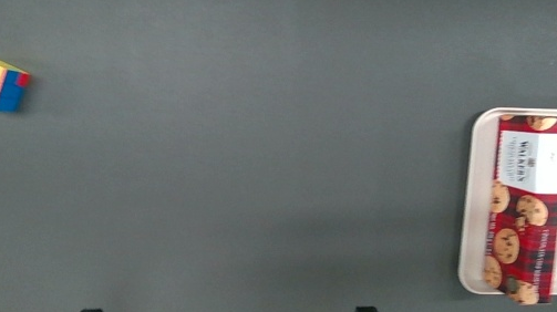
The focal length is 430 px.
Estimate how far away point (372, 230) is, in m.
0.61
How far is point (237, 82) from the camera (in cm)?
57.9
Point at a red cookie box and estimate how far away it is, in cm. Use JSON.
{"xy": [534, 146], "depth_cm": 53.5}
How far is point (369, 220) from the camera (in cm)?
61.2
